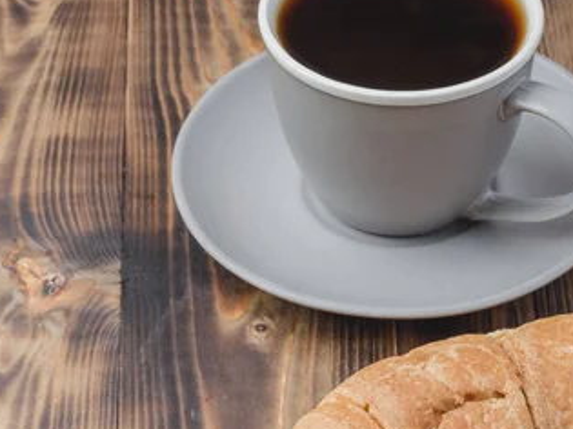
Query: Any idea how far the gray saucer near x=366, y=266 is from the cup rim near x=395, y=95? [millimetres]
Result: ~70 mm
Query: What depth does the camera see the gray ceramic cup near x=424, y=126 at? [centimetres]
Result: ~65.6 cm
